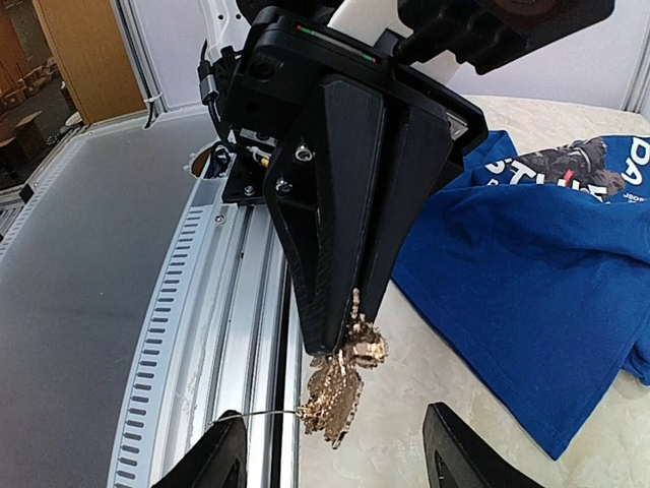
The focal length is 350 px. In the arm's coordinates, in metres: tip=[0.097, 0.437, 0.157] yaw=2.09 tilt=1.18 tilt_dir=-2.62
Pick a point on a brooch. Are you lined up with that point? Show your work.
Brooch: pixel (340, 394)
Spot straight below the gripper: (331, 423)
Gap right in the image ≈ 0.003 m
Gap up in the image ≈ 0.003 m
Image right, in the arm's axes = (cos(yaw), sin(yaw)) = (cos(2.09), sin(2.09)) = (-0.496, 0.868)
Image up, in the arm's axes = (-sin(yaw), cos(yaw)) = (-0.868, -0.496)
Move = gap right × image right + gap up × image up = 0.003 × (-0.496, 0.868) + 0.003 × (-0.868, -0.496) = (-0.004, 0.001) m
New position = tip + move = (0.097, 0.437) + (-0.004, 0.001) = (0.093, 0.438) m
Distance to move = √((-0.004)² + 0.001²) = 0.004 m
Lined up (within 0.02 m)? 0.004 < 0.02, so yes
